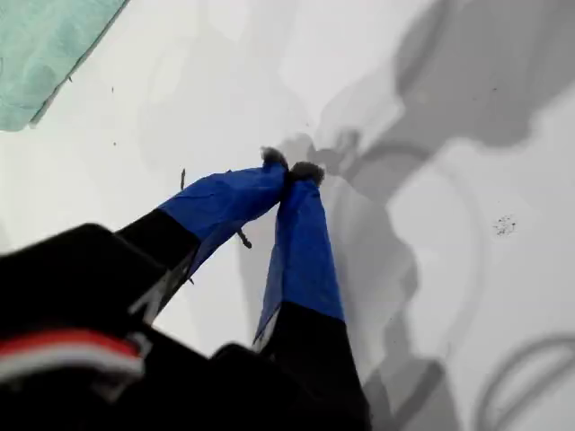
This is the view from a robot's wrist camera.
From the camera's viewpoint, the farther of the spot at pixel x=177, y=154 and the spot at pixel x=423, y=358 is the spot at pixel x=177, y=154.
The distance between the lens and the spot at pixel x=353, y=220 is eight inches.
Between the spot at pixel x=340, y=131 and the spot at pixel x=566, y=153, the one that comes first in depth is the spot at pixel x=566, y=153.
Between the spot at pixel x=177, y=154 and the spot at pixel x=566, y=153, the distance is seven inches.
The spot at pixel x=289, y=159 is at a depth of eight inches.
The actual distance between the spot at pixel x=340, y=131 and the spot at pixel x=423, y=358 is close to four inches.
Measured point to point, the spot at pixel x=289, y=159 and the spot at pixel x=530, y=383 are five inches apart.
